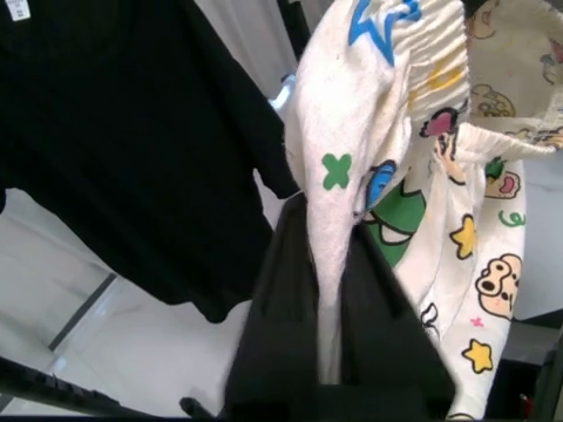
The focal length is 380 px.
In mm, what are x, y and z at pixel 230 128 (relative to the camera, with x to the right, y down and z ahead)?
(-62, -102, 471)

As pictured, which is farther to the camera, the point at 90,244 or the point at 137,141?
the point at 90,244

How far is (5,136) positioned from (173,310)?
3.154ft

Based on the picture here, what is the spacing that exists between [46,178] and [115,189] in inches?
3.69

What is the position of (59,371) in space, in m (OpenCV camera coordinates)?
(-0.769, 0.556, 1.319)

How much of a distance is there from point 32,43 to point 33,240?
108.4 cm

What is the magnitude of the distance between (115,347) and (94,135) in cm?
106.4

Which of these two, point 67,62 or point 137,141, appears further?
point 137,141

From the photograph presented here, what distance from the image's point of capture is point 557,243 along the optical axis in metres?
1.005

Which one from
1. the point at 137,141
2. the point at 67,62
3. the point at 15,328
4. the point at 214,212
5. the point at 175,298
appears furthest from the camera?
the point at 15,328

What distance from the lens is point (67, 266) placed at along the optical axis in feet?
4.483

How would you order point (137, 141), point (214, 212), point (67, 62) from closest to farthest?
point (67, 62) < point (137, 141) < point (214, 212)

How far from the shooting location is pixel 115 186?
534 mm

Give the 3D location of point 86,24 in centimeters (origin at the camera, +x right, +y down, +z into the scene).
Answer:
(-18.2, -17.5, 35.6)

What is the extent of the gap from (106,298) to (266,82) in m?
1.168

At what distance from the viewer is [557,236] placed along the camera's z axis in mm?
1016

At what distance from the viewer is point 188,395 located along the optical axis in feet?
3.645

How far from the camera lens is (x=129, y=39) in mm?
374

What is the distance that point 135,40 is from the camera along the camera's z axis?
37.5 centimetres

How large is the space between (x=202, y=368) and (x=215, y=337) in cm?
9.9

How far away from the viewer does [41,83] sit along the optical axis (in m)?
0.396

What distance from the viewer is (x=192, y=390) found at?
3.654 ft
